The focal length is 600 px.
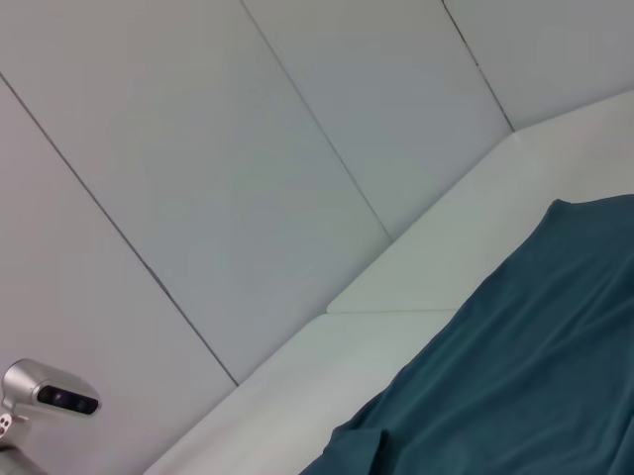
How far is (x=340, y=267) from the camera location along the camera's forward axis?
1.035m

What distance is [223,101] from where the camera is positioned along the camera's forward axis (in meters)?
0.941

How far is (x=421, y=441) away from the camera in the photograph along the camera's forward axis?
1.678 ft

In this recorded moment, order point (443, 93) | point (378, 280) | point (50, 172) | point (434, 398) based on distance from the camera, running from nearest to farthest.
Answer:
point (434, 398) → point (50, 172) → point (378, 280) → point (443, 93)

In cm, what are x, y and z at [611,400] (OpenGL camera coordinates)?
(20.4, -11.3, -42.8)

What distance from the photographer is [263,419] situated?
30.22 inches

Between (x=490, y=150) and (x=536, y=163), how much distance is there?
0.740 ft

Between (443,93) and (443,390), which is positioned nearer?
(443,390)

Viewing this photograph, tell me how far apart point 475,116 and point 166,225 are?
65.0 centimetres

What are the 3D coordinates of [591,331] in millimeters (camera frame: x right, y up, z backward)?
(225, -76, -507)

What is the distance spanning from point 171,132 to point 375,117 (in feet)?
1.222

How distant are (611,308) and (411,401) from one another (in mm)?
196

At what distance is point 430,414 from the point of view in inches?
21.28

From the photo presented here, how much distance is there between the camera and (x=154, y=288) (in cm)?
87.9

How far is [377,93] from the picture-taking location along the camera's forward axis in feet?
3.553

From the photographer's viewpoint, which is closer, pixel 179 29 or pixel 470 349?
pixel 470 349

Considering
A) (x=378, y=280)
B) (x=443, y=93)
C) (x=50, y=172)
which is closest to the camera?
(x=50, y=172)

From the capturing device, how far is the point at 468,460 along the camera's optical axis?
0.461m

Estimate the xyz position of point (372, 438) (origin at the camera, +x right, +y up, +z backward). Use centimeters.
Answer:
(4.4, -17.4, -52.8)

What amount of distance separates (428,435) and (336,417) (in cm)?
16.4

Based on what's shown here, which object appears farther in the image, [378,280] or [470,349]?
[378,280]

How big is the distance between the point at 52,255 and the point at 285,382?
1.177ft

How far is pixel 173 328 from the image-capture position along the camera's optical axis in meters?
0.892
